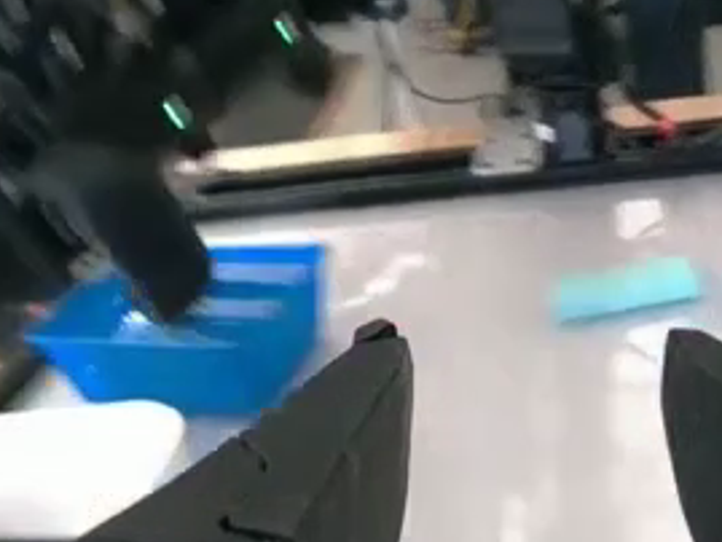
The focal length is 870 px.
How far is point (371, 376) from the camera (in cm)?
8.9
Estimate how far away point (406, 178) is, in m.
0.745
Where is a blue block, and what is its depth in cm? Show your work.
Location: (658, 283)
Endpoints: (555, 302), (697, 276)
Span in pixels = sqrt((697 - 555)^2 + (302 - 276)^2) = 144 px
Physical span: about 9.2 cm
Depth = focal length * physical span / span in pixels = 870 * 9.2 / 144 = 55.6 cm
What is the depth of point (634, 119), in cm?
75.2
